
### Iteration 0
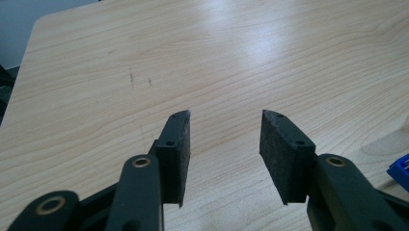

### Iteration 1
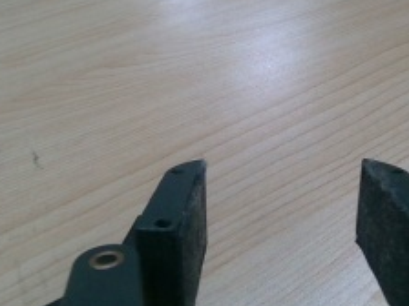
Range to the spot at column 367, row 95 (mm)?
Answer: The spot at column 367, row 95 sits about 241 mm away.
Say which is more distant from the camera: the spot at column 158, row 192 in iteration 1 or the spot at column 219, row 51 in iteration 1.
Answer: My answer is the spot at column 219, row 51 in iteration 1.
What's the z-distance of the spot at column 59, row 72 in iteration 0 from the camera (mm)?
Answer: Roughly 282 mm from the viewpoint.
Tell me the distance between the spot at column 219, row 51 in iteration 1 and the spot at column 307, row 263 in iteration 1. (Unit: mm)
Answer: roughly 174 mm
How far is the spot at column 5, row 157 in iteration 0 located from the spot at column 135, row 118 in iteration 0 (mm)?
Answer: They're about 129 mm apart.
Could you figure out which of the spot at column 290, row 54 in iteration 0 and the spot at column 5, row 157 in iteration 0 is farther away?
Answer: The spot at column 290, row 54 in iteration 0.
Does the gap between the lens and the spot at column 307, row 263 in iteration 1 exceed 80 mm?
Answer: Yes
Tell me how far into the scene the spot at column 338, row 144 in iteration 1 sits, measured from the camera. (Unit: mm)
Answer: That's 215 mm.
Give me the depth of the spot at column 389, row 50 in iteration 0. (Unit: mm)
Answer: Roughly 239 mm.
